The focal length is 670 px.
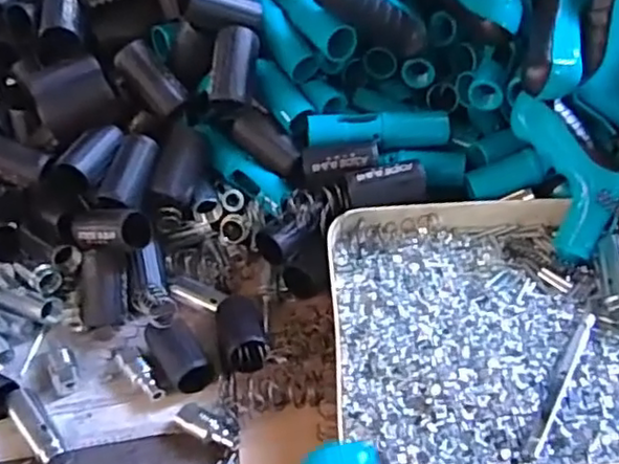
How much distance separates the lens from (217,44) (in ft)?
1.902

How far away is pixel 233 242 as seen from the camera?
602 mm

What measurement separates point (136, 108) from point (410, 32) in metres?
0.242

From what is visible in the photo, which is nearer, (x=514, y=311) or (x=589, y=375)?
(x=589, y=375)

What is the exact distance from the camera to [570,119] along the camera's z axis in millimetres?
512

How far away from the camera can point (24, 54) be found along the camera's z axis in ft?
2.151

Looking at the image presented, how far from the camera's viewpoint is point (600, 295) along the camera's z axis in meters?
0.482

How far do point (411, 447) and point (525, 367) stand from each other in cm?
10.1

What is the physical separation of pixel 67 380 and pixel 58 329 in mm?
64

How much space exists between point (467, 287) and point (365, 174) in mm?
120

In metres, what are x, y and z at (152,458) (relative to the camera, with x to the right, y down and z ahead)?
(-0.117, 0.171, 0.494)

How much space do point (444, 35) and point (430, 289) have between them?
24.5 cm

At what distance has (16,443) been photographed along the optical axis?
1.690 ft

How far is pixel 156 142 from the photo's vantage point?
591mm

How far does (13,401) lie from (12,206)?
0.566 feet

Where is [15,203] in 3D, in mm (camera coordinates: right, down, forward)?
(-247, -20, 602)

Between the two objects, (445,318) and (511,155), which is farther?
(511,155)

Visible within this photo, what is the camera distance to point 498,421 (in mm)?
422

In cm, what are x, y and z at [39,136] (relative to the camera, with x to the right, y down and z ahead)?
(-23.8, -8.1, 63.8)

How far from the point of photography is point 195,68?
1.974ft

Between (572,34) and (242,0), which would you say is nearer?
(572,34)

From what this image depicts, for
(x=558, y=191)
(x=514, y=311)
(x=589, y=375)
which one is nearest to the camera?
(x=589, y=375)

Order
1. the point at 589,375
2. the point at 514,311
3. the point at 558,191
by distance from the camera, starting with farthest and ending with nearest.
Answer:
the point at 558,191, the point at 514,311, the point at 589,375
